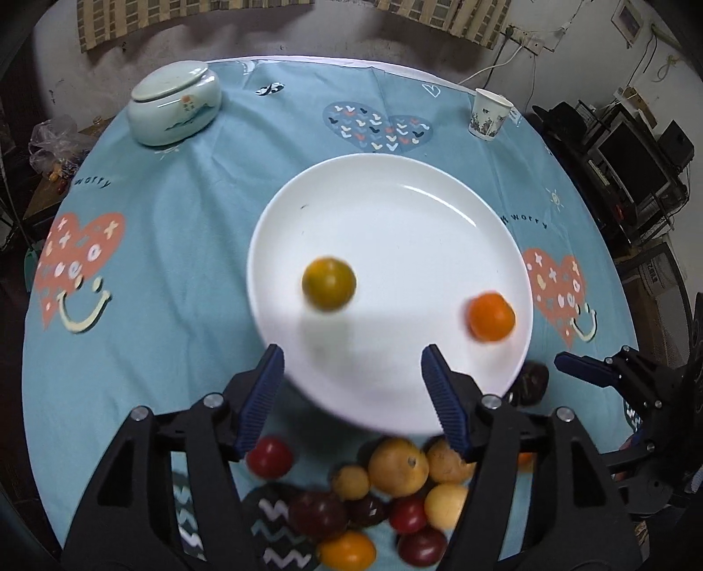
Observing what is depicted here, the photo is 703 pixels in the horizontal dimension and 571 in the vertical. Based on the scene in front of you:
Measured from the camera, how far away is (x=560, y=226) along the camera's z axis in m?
0.328

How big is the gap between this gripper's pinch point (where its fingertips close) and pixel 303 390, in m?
0.050

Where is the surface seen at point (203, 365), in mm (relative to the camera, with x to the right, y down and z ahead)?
(-109, 64, 171)

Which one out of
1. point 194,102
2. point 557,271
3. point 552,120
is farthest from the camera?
point 552,120

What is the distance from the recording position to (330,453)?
165mm

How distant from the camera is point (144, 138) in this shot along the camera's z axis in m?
0.229

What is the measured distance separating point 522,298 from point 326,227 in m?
0.201

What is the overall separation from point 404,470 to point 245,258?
7.89 inches

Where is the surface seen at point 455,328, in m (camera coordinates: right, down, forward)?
(0.091, 0.044, 0.222)

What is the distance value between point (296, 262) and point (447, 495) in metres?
0.209

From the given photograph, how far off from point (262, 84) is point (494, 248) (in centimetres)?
41.7

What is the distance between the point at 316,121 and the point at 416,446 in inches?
14.81

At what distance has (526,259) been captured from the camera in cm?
28.3

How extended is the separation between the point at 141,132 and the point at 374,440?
0.411 m

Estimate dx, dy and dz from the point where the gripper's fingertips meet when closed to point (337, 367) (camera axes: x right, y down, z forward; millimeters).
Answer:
(-10, 30, 58)

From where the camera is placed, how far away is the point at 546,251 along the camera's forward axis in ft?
0.977

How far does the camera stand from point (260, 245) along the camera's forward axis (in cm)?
19.2

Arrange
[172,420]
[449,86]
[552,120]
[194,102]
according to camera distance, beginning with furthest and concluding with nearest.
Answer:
[552,120] → [449,86] → [194,102] → [172,420]

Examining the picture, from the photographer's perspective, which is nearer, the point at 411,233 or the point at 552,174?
the point at 411,233

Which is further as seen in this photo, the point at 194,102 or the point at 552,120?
the point at 552,120

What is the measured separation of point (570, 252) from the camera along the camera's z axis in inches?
12.23

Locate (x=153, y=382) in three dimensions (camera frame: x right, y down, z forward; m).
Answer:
(-0.151, 0.079, 0.154)

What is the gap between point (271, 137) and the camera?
11.16 inches

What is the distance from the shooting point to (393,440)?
0.160 meters

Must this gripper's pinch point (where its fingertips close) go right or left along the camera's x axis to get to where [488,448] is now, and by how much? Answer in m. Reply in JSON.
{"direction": "right", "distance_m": 0.036}

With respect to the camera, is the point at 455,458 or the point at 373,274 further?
the point at 373,274

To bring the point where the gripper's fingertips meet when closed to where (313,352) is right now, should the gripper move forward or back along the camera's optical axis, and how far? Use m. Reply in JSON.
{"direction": "forward", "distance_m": 0.058}
